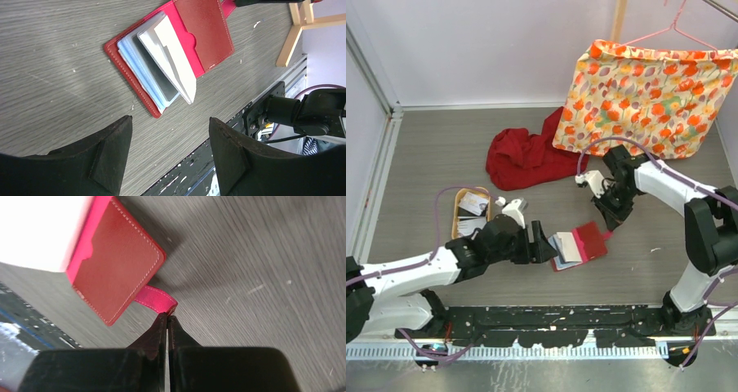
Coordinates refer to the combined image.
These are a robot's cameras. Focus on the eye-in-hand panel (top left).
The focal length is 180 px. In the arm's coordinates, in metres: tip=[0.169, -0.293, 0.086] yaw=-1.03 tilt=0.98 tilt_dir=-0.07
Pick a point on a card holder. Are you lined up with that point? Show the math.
Card holder: pixel (204, 28)
Going straight down, the gripper lands at: (130, 108)
Gap right in the image ≈ 0.096 m
Gap up in the image ≈ 0.100 m
Image right, in the arm's axes = (cos(yaw), sin(yaw)) = (cos(-1.03), sin(-1.03)) = (0.515, -0.857)
Image up, in the arm's axes = (-sin(yaw), cos(yaw)) = (0.857, 0.515)
Move = gap right * image right + gap up * image up = 0.096 * (0.515, -0.857) + 0.100 * (0.857, 0.515) = (0.135, -0.031) m
Goal = tip + move = (0.169, -0.293) + (0.135, -0.031) = (0.304, -0.324) m
Length of the move = sqrt(0.135^2 + (-0.031)^2) = 0.139 m
Lined up (within 0.02 m)? 0.139 >= 0.02, so no
